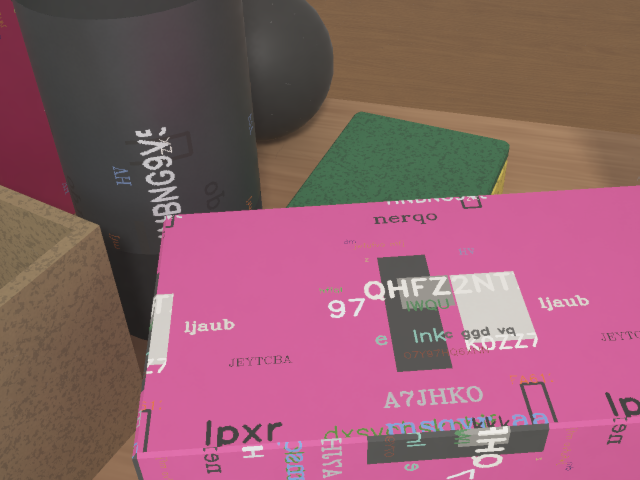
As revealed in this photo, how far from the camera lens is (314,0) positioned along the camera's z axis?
220.3 centimetres

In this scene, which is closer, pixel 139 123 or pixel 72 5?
pixel 72 5

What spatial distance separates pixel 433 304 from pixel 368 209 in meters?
0.036

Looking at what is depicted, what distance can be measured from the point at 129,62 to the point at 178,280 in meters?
0.057

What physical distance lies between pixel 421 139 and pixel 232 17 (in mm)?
115

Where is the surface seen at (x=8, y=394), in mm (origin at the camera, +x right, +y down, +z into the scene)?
(-72, 36, 183)

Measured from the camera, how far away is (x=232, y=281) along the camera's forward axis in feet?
0.589

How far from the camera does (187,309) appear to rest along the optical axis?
0.173m

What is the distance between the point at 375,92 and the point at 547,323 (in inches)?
66.62

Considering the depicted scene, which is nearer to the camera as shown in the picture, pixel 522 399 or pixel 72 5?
pixel 522 399

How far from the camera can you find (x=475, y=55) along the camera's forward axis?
1.937 meters

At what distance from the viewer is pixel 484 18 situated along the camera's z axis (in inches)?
82.19

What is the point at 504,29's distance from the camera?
2037 mm

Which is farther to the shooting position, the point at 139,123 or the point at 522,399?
the point at 139,123

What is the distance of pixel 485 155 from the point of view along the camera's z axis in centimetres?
29.4

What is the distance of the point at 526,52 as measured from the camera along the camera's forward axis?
194.1cm

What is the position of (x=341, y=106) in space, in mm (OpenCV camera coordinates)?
(10, -63, 372)

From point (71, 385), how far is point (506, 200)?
0.395ft

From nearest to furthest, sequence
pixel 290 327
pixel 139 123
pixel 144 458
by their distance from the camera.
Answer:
pixel 144 458 → pixel 290 327 → pixel 139 123

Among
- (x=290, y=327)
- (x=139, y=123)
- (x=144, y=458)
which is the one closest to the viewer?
(x=144, y=458)

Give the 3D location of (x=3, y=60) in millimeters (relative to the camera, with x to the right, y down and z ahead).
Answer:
(-105, -60, 263)

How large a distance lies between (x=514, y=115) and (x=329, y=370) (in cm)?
165.2

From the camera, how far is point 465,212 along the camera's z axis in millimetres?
196
